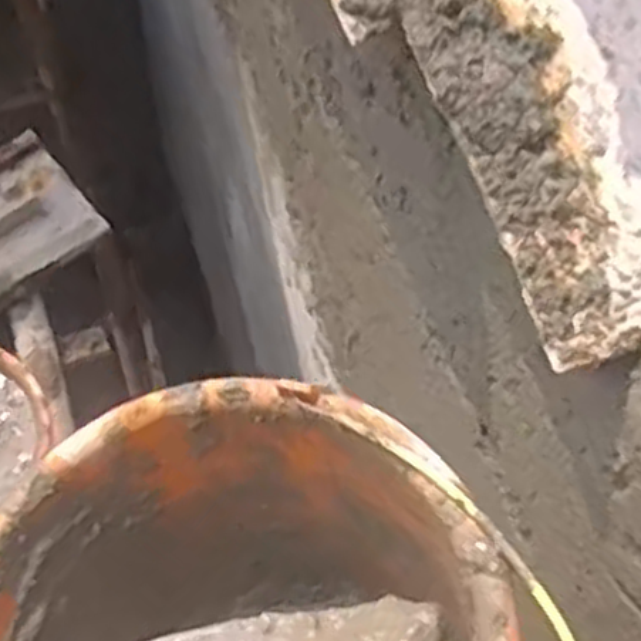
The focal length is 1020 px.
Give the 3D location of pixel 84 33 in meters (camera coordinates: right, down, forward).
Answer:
(-0.602, -0.728, 2.633)

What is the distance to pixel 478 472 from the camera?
77.3 centimetres

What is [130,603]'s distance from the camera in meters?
0.585

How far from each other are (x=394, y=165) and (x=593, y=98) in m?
0.262

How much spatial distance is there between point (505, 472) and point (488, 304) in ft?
0.414

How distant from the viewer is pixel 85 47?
265.3cm

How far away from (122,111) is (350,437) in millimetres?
2461

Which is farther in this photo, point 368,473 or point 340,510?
point 340,510

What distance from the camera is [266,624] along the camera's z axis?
450 mm

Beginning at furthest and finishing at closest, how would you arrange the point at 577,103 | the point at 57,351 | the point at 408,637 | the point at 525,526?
the point at 57,351 > the point at 525,526 > the point at 577,103 > the point at 408,637

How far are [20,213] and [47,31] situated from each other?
0.932 metres

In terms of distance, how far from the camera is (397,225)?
2.673 feet

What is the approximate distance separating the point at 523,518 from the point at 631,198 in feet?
0.878

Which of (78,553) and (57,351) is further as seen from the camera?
(57,351)

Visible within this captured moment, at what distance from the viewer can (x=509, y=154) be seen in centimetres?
53.7

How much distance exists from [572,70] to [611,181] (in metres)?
0.066

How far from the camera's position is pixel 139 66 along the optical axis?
272.8 cm

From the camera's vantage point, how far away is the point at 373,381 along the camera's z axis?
1041mm

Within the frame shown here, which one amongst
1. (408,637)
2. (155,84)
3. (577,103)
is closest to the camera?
(408,637)

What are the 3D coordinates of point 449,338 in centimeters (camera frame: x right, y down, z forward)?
(9.5, 1.5, 76.9)

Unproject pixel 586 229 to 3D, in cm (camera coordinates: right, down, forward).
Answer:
(13.2, -4.4, 52.9)

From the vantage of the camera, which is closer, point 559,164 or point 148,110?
point 559,164

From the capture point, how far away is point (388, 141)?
2.653ft
